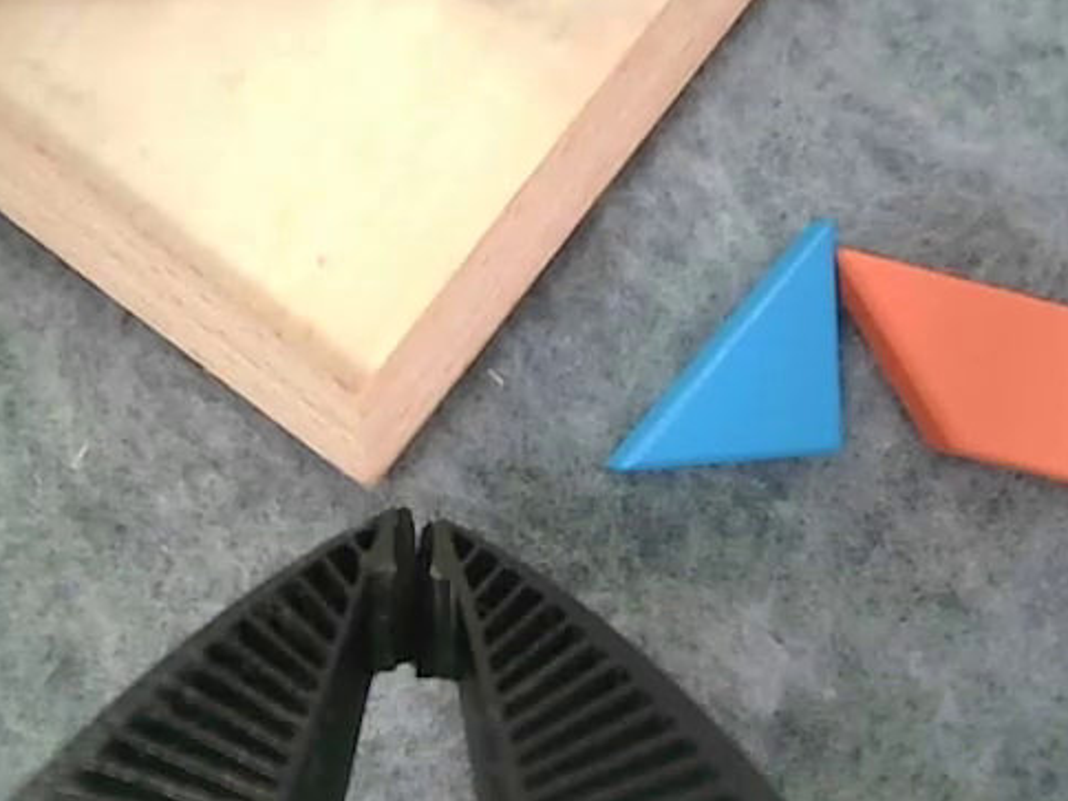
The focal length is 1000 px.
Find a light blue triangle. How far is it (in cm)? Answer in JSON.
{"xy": [753, 385], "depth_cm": 14.8}
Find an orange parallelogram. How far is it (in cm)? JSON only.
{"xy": [1009, 376], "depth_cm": 15.0}
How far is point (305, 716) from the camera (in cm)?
9.3
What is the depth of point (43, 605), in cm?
14.6
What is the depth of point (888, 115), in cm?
16.1
